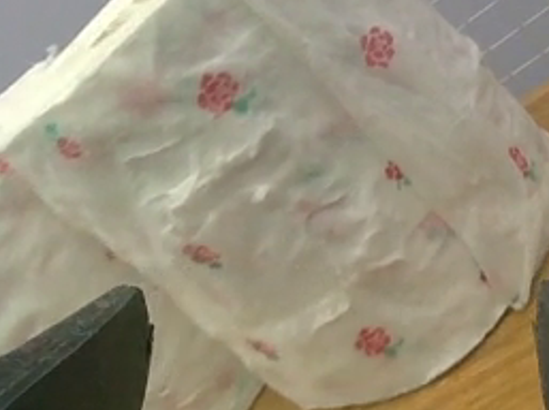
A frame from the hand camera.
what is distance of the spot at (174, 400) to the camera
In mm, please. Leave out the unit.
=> 259
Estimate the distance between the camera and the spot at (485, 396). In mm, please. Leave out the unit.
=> 191
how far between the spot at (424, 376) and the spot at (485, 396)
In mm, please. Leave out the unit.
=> 21
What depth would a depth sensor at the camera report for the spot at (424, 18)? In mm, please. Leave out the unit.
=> 198
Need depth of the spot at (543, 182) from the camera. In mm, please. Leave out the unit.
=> 209
